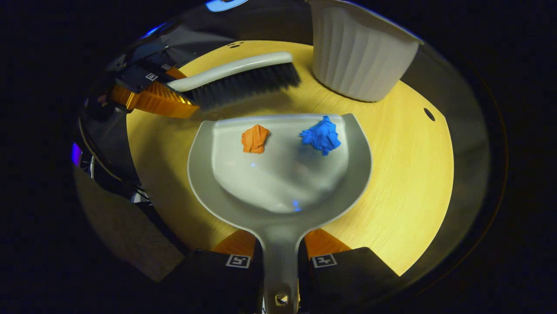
Q: please estimate depth for the orange crumpled scrap at (255, 138)
Round it. Write numbers in words.
A: seventeen centimetres
Q: From this vantage point, how far off is the grey dustpan at (278, 187)? Round it. Write numbers in words.
A: sixteen centimetres
Q: In terms of depth, which comes first from the camera: the broom at (243, 79) or the surface at (271, 153)?
A: the broom at (243, 79)
Q: Estimate the camera's range to the surface at (239, 135). Round it. Write numbers in words.
A: eighteen centimetres
Q: If I'm looking through this camera, how far away is the surface at (193, 191)? Round it. Write numbers in words.
A: eleven centimetres
